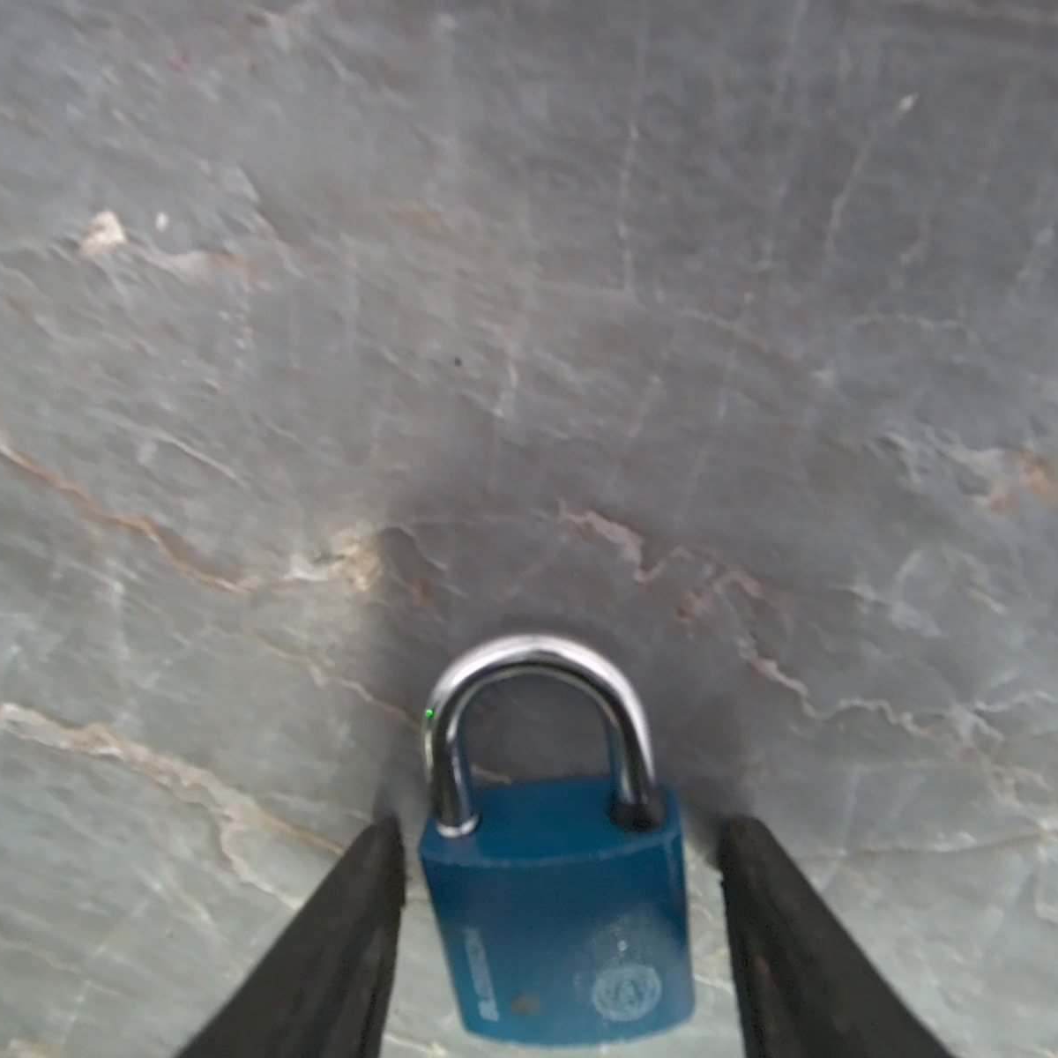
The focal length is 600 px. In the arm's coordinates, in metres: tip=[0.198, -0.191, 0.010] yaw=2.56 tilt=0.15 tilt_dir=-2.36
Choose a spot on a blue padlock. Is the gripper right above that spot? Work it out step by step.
Blue padlock: pixel (554, 872)
Spot straight below the gripper: (545, 864)
Gap right in the picture ≈ 0.001 m
Gap up in the picture ≈ 0.006 m
Picture right, in the arm's axes = (cos(yaw), sin(yaw)) = (cos(2.56), sin(2.56)) = (-0.836, 0.549)
Picture up, in the arm's axes = (-sin(yaw), cos(yaw)) = (-0.549, -0.836)
Move = gap right × picture right + gap up × picture up = 0.001 × (-0.836, 0.549) + 0.006 × (-0.549, -0.836) = (-0.004, -0.004) m
Goal = tip + move = (0.198, -0.191) + (-0.004, -0.004) = (0.194, -0.195) m
Length of the move = √((-0.004)² + (-0.004)²) = 0.006 m
Lined up (within 0.02 m)? 0.006 < 0.02, so yes
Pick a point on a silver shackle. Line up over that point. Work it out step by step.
Silver shackle: pixel (518, 655)
Spot straight below the gripper: (545, 864)
Gap right in the picture ≈ -0.004 m
Gap up in the picture ≈ 0.033 m
Picture right, in the arm's axes = (cos(yaw), sin(yaw)) = (cos(2.56), sin(2.56)) = (-0.836, 0.549)
Picture up, in the arm's axes = (-sin(yaw), cos(yaw)) = (-0.549, -0.836)
Move = gap right × picture right + gap up × picture up = -0.004 × (-0.836, 0.549) + 0.033 × (-0.549, -0.836) = (-0.015, -0.030) m
Goal = tip + move = (0.198, -0.191) + (-0.015, -0.030) = (0.183, -0.221) m
Length of the move = √((-0.015)² + (-0.030)²) = 0.034 m
Already lined up (within 0.02 m)? 0.034 ≥ 0.02, so no
